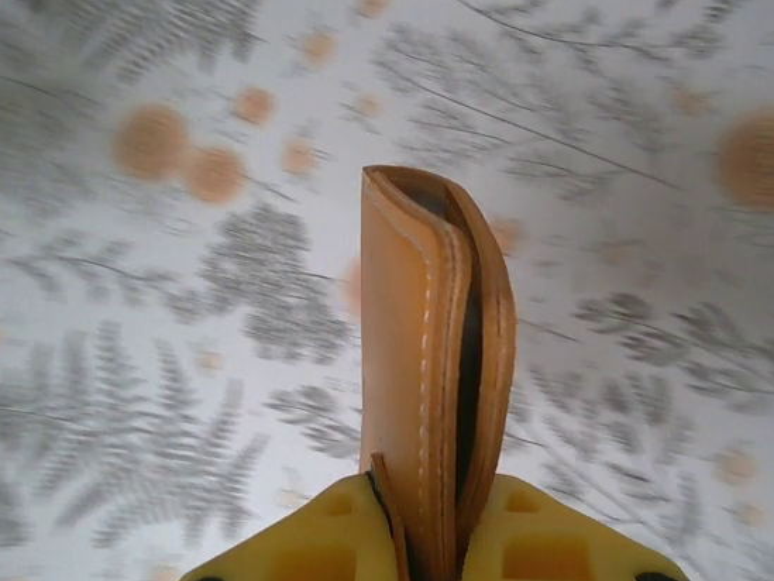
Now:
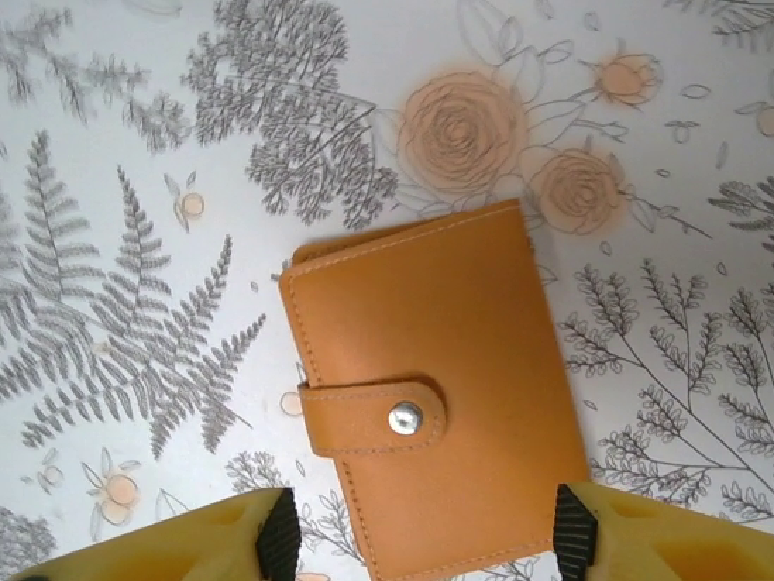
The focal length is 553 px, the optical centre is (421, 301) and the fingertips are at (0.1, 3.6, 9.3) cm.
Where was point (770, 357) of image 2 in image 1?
[640, 429]
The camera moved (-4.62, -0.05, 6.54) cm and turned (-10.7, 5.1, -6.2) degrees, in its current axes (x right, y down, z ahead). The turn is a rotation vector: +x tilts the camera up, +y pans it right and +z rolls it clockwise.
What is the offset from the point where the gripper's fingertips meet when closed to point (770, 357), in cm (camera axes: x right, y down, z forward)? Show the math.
Match in image 1: (640, 429)
Lens distortion: small
Without the rotation = (640, 429) rotated by (10.7, -5.1, 6.2) degrees = (571, 340)
Shift in x = 571 - 770 = -199 px
Pixels from centre = 571 - 421 = 150 px
Depth = (focal length * move right - pixels from centre * move ahead) / shift = (553 * (-4.62) - 150 * 6.54) / (-199) = (-2554.86 - 981) / (-199) = -3535.86 / (-199) = 17.8 cm
Right of the camera = (x - centre x) * depth / focal length = (770 - 421) * 17.8 / 553 = 11.2 cm
Down from the camera = (y - centre y) * depth / focal length = (357 - 301) * 17.8 / 553 = 1.8 cm
From the fingertips = (right, down, depth) - fingertips = (11.2, 1.8, 17.8) - (0.1, 3.6, 9.3) = (11.1, -1.8, 8.5) cm
Between the fingers? no
